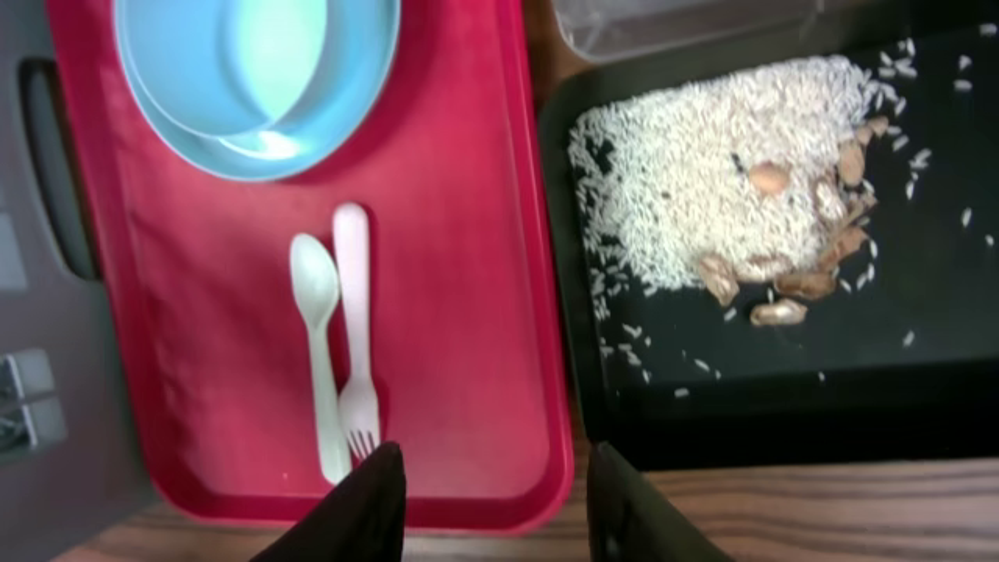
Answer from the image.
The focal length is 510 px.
How far is the pale blue plate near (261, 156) in front of your fingers, counting only the gripper's forward direction? Answer: About 23.3 cm.
What distance along the pointing axis separates the jaws from the black tray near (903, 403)? Answer: Estimated 12.4 cm.
How much approach distance remains between the fingertips and the white fork? Answer: 20.6 cm forward.
Is the pale blue plate further left than the gripper is? Reply YES or NO. Answer: YES
Does the white fork appear on the right-hand side relative to the gripper? Reply YES or NO. Answer: NO
To aim straight at the pale blue plate, how far up or down in the gripper's frame should the gripper travel? Answer: That's 1.3 cm up, gripper frame.
